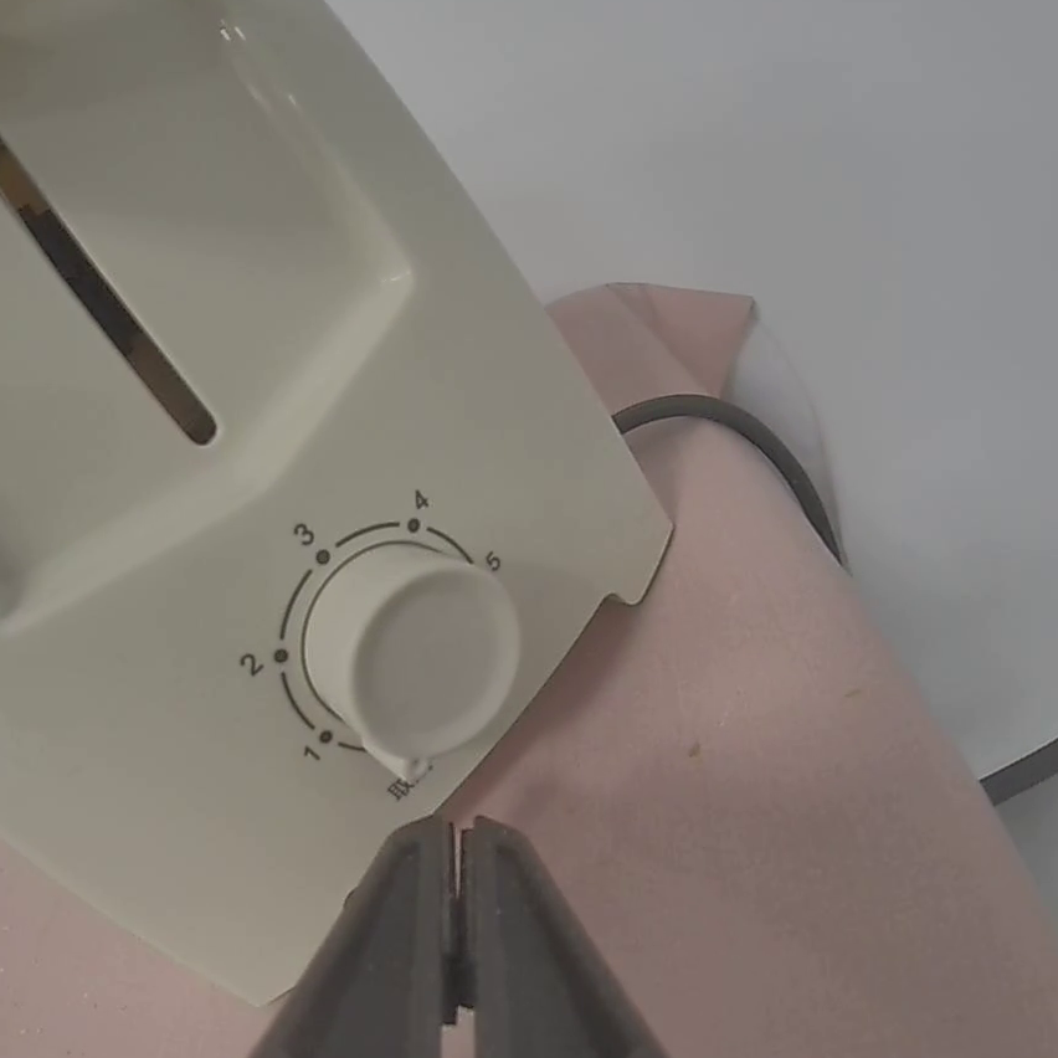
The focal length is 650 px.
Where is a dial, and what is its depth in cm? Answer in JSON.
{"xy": [414, 653], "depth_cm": 8.5}
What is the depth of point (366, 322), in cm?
9.4
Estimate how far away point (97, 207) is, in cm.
7.4
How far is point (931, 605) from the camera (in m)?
0.42
